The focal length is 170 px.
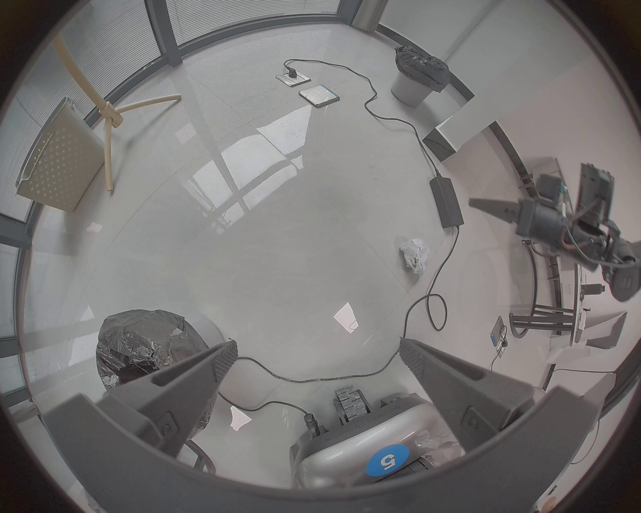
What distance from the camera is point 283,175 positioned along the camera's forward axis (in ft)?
1.597

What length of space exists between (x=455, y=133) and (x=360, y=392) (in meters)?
0.996

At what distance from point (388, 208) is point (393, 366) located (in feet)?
1.749

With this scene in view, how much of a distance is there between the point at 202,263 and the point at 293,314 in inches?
11.27

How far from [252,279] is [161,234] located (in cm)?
31.5

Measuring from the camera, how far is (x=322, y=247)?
19.24 inches

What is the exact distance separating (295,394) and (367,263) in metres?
0.452

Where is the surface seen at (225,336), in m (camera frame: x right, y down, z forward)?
(-0.256, 0.217, 0.413)

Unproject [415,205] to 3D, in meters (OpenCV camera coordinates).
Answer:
(0.354, -0.192, 0.572)

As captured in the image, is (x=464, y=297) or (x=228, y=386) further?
(x=464, y=297)

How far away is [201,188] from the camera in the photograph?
0.434 metres

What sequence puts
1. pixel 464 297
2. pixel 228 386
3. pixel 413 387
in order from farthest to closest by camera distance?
1. pixel 464 297
2. pixel 413 387
3. pixel 228 386

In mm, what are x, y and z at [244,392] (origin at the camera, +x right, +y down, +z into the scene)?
(-220, 395, 402)

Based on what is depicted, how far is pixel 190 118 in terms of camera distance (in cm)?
43.7

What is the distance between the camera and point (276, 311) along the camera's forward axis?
1.467 ft

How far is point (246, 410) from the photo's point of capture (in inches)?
15.48

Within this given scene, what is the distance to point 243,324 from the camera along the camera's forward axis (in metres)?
0.426

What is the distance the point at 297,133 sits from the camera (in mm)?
509

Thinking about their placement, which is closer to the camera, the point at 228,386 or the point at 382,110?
the point at 228,386

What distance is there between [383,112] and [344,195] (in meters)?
0.505

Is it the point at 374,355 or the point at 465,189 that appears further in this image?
the point at 465,189

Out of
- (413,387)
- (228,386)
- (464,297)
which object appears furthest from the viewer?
(464,297)

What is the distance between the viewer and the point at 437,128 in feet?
1.739
